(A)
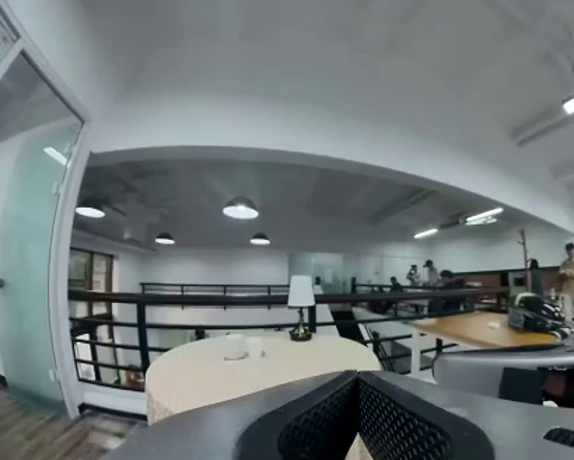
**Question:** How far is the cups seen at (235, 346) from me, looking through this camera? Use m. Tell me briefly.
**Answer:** 0.80 metres, roughly.

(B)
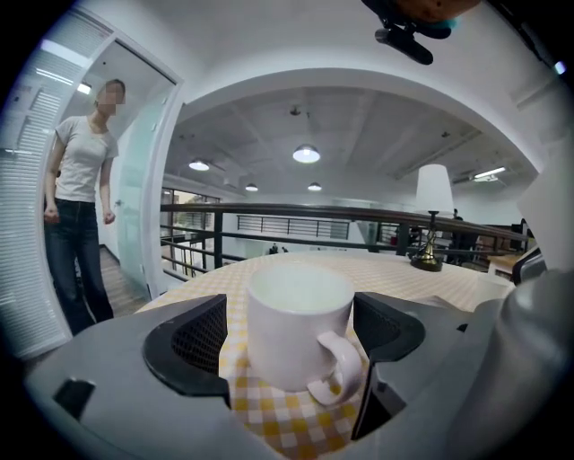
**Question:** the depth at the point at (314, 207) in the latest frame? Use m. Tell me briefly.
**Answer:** Its depth is about 0.74 metres.

